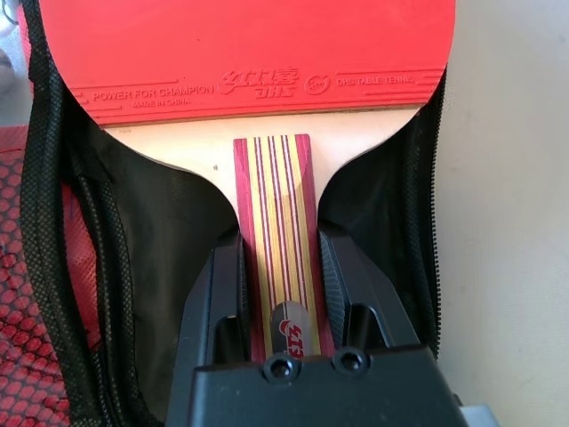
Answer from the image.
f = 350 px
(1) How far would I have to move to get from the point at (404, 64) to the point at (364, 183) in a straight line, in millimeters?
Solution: About 43 millimeters.
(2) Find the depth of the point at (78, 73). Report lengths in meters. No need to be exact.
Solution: About 0.10 meters.
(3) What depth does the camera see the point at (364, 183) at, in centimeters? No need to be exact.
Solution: About 13 centimeters.
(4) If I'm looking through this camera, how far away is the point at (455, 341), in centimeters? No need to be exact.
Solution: About 13 centimeters.
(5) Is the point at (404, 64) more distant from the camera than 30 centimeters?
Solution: No.
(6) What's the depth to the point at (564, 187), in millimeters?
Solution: About 135 millimeters.
